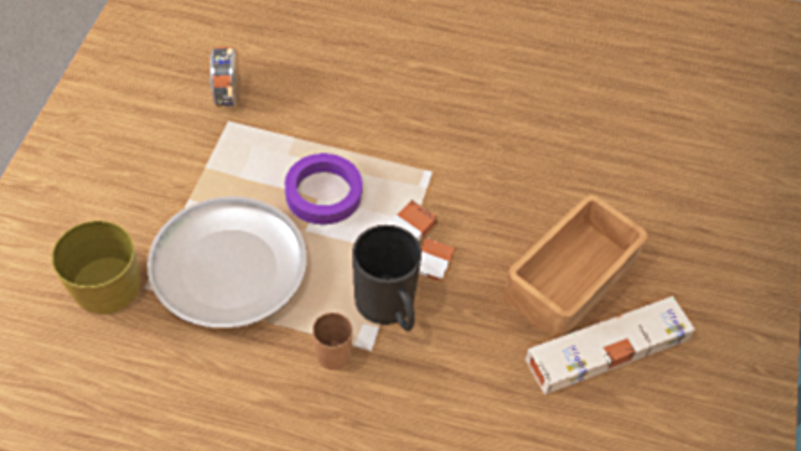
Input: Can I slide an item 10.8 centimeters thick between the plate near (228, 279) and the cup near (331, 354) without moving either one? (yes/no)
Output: no
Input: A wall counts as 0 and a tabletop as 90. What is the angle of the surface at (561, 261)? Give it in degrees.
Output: 89
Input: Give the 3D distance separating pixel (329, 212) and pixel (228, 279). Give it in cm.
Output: 16.3
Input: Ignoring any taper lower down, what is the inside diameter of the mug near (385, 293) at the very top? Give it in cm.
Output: 7.8
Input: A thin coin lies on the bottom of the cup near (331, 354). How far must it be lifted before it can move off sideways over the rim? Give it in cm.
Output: 6.5
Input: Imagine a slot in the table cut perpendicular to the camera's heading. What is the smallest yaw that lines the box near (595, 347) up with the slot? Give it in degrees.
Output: 23
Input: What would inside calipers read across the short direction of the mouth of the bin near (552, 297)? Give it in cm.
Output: 8.3
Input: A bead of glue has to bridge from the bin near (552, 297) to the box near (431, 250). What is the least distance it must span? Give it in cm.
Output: 8.3
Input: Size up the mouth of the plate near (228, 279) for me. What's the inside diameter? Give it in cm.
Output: 19.6
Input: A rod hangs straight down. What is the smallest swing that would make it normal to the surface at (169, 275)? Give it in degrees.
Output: 19
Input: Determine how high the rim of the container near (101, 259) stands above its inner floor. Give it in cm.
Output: 7.3
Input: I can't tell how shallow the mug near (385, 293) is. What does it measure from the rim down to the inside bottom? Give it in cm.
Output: 10.4
